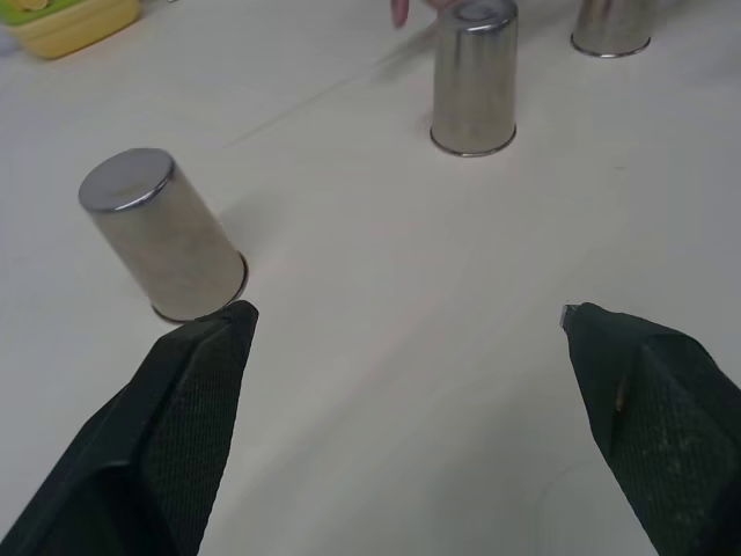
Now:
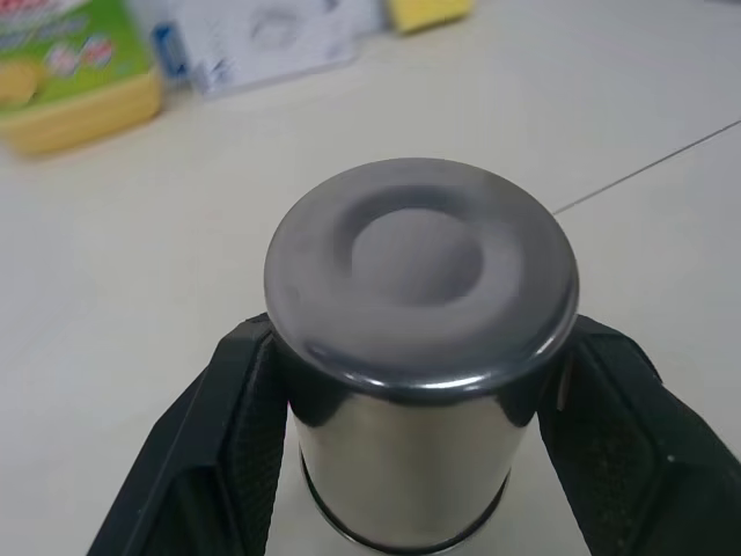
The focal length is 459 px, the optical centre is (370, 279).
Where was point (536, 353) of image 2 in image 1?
on the gripper
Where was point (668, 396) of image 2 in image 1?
on the gripper
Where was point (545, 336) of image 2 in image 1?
on the gripper
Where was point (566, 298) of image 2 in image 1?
on the gripper
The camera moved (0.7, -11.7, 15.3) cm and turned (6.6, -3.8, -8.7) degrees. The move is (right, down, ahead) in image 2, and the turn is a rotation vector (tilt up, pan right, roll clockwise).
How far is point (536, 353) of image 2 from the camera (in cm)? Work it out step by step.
Same point in image 1: it moves with the camera, so can't triangulate
Depth by eye: about 6.3 cm
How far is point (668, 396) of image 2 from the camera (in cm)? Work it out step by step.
Same point in image 1: it moves with the camera, so can't triangulate
Depth by eye: about 6.2 cm
